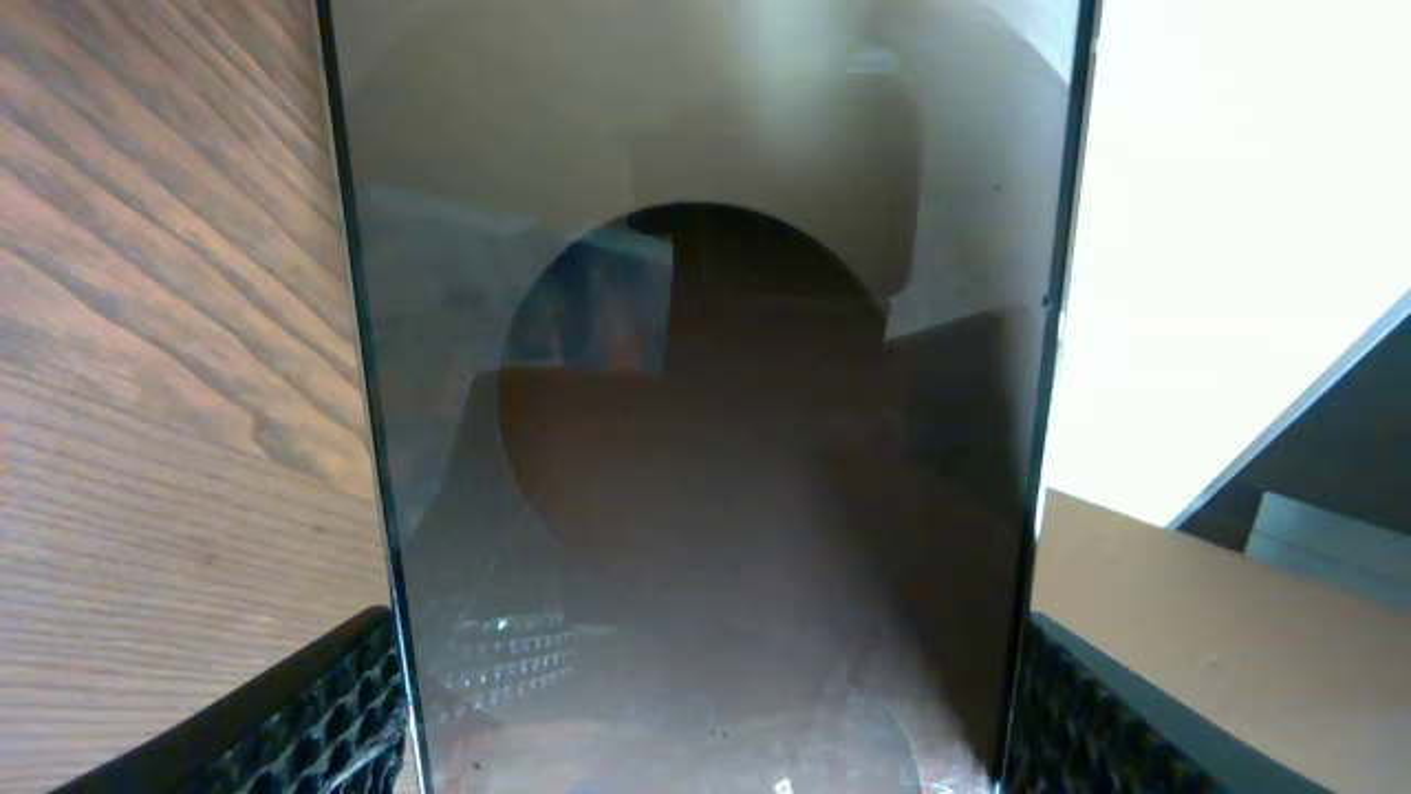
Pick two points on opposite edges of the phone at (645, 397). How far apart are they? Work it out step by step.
Actual size ≈ 7.9 cm
Opposite edges: (367, 397), (1046, 397)
Size in pixels = 1046 − 367 = 679 px
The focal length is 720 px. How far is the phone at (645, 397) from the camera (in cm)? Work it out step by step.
Depth = focal length × actual size / size in pixels = 720 × 7.9 / 679 = 8.4 cm
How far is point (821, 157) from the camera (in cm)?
7.6
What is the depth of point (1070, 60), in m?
0.074
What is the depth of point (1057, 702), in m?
0.079
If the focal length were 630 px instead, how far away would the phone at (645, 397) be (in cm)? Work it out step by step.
Depth = focal length × actual size / size in pixels = 630 × 7.9 / 679 = 7.3 cm
